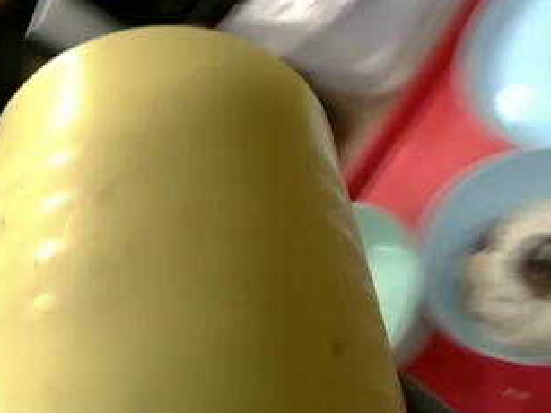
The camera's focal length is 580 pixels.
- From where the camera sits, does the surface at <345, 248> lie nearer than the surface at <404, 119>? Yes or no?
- yes
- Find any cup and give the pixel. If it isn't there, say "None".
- <178, 268>
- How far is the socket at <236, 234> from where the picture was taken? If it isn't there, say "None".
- None
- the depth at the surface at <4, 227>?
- I'd estimate 0.081 meters.
